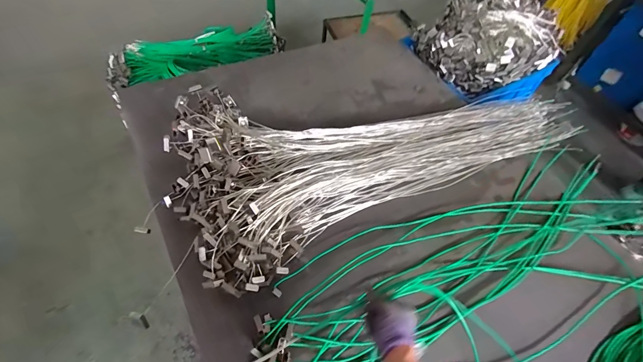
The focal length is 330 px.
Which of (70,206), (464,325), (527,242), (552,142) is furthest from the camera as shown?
(70,206)

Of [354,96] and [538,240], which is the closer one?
[538,240]

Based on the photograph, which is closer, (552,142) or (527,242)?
(527,242)

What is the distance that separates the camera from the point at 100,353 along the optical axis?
4.054 ft

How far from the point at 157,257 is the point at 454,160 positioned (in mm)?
1256

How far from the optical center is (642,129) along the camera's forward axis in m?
2.13

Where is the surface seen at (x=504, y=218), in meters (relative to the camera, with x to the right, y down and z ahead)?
(0.465, 0.095, 0.850)

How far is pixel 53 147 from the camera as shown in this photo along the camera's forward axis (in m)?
1.65

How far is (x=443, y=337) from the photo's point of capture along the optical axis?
2.204ft

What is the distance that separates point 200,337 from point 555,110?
129.8 centimetres

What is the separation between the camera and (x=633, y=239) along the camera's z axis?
1043 mm

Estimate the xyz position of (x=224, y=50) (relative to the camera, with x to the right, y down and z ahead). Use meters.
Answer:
(-0.468, -0.630, 1.616)

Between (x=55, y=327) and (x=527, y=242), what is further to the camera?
(x=55, y=327)

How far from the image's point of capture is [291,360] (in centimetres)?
61.5

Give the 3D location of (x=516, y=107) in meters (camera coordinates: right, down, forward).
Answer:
(0.648, -0.244, 1.109)

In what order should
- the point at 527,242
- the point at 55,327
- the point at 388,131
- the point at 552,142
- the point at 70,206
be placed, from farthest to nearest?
the point at 70,206 → the point at 55,327 → the point at 552,142 → the point at 388,131 → the point at 527,242

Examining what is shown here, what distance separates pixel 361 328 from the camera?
66.1 cm

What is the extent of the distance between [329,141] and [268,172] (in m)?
0.18

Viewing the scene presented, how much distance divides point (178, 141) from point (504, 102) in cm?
102.1

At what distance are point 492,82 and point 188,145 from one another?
1.07 meters

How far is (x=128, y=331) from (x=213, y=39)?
50.80 inches

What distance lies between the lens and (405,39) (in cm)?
139.6

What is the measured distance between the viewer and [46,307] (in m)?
1.30
